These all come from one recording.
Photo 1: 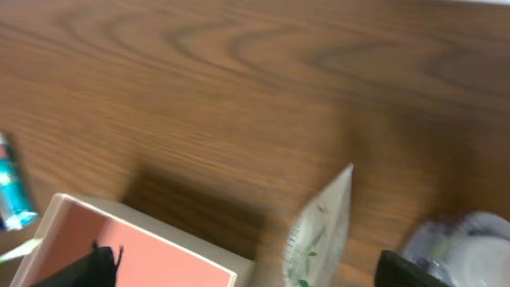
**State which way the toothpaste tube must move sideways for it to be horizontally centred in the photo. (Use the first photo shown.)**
right

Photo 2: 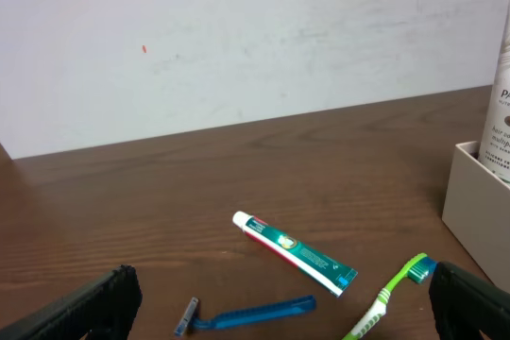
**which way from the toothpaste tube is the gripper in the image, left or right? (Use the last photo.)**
left

